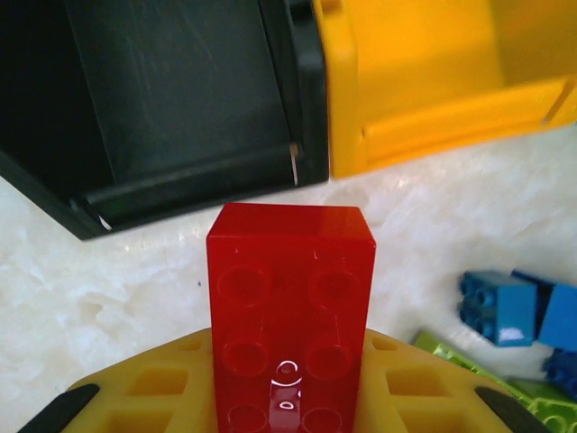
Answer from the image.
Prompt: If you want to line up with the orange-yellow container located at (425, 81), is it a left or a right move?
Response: right

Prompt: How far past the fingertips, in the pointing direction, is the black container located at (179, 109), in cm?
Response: approx. 12.6 cm

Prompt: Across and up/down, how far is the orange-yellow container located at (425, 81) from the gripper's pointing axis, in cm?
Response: 7.5 cm to the right; 5.5 cm up

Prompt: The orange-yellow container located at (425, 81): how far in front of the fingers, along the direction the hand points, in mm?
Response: approx. 135 mm

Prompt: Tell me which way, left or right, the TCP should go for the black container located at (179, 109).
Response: left

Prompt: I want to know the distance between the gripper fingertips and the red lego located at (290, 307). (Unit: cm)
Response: approx. 2.6 cm

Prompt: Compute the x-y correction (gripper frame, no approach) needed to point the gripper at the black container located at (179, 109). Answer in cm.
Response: 5.7 cm to the left; 4.2 cm up

